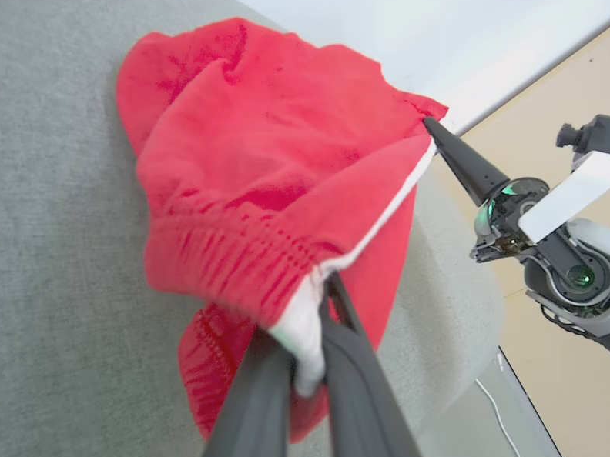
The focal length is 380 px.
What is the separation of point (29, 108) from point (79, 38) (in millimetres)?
77

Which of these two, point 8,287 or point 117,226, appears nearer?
point 8,287

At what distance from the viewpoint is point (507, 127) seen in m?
1.330

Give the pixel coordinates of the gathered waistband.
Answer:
(237,259)

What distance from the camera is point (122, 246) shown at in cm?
16.8

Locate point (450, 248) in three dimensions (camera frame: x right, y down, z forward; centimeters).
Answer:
(21.0, 2.9, 54.4)

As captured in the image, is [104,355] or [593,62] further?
[593,62]

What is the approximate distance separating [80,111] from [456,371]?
37.4 centimetres

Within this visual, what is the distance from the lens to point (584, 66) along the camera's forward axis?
46.36 inches

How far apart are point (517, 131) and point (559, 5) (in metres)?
0.433

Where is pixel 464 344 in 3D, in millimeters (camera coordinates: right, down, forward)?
(174, 127, 408)

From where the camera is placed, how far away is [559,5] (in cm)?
96.4

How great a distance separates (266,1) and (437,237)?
0.481m

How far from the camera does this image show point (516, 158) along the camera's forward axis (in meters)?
1.319

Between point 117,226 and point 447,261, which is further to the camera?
point 447,261

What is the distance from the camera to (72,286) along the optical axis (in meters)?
0.145

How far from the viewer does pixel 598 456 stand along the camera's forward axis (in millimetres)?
1218

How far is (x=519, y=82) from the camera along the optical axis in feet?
4.039
